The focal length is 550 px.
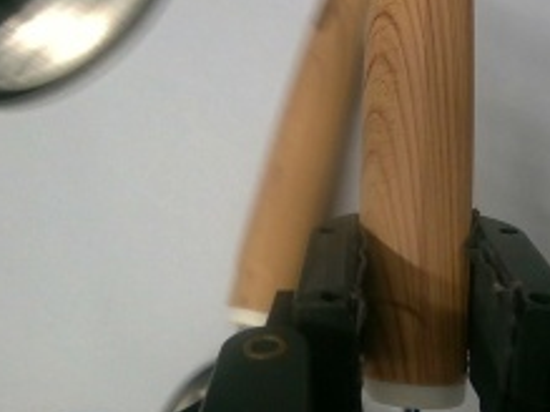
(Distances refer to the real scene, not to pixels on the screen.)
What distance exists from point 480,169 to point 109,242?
0.131m

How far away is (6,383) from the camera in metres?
0.204

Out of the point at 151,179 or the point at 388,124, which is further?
the point at 151,179

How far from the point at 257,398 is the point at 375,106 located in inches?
2.32

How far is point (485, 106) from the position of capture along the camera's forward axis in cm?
15.9

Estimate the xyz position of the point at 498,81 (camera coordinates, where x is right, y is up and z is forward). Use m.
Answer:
(0.068, 0.038, 0.160)

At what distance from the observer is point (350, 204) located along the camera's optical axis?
0.539ft

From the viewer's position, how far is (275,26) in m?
0.203

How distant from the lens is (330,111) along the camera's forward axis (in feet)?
0.531

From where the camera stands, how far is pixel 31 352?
0.204 meters

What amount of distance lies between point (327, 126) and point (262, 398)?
11.0 centimetres

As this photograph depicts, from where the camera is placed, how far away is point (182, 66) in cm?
21.6

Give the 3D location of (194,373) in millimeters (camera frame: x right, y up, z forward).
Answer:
(-25, -53, 174)

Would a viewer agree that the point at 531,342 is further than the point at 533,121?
No

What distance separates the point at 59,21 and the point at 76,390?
0.151m

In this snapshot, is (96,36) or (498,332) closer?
(498,332)

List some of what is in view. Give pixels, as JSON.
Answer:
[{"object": "small mesh strainer", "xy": [418, 126]}]

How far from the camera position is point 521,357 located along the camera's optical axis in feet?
0.225
